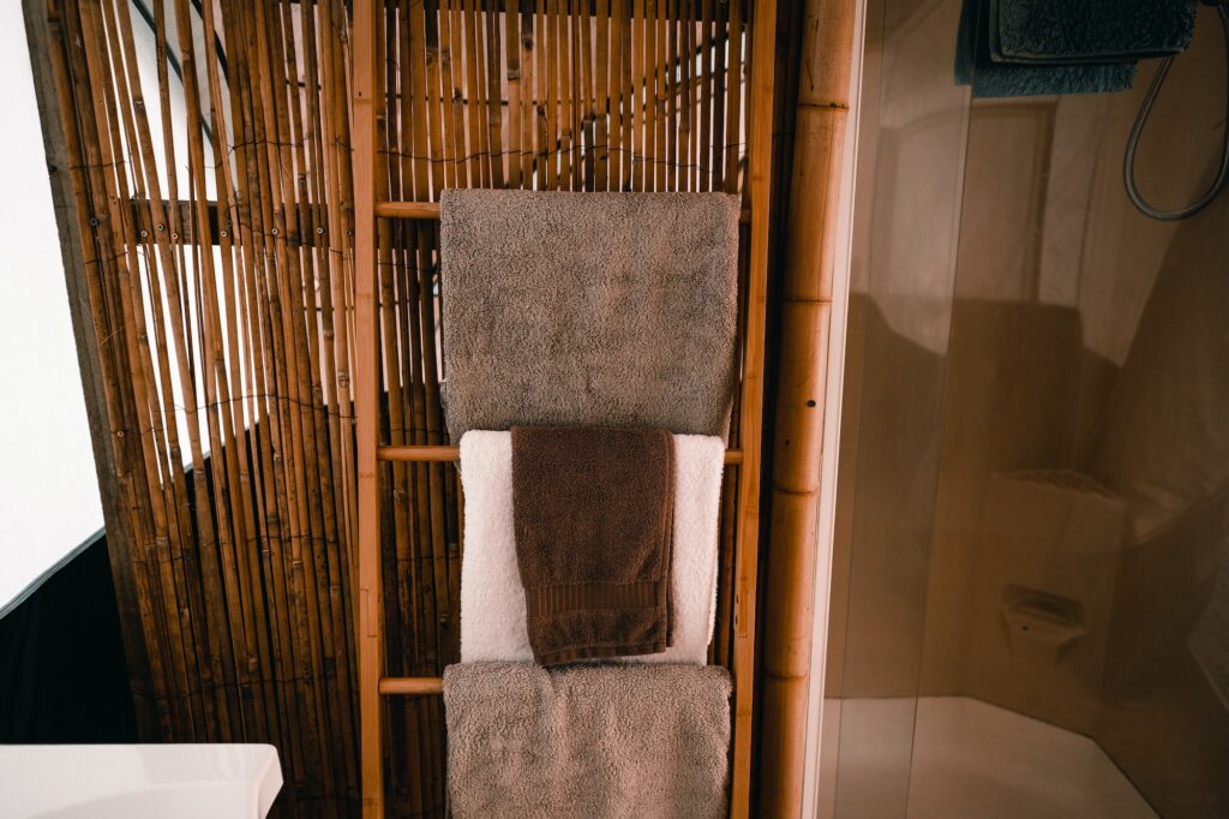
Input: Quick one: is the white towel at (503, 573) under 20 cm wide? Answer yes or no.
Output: No
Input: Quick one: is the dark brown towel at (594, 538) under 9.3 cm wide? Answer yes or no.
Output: No
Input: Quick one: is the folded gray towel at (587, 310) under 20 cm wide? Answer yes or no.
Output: No
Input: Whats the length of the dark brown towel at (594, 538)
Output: 28.7 cm
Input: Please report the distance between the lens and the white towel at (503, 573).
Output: 111.8 cm
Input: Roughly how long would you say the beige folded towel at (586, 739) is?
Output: 36.3 cm
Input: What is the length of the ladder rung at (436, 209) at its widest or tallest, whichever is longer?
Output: 46.7 cm
